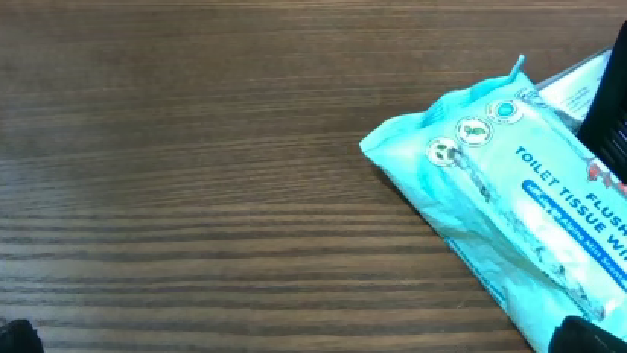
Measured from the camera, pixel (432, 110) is 8in away.
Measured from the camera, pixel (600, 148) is 8in away.
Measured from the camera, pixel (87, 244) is 8in away.
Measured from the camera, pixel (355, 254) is 8in away.
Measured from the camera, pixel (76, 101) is 9in away.
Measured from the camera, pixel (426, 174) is 8in away.
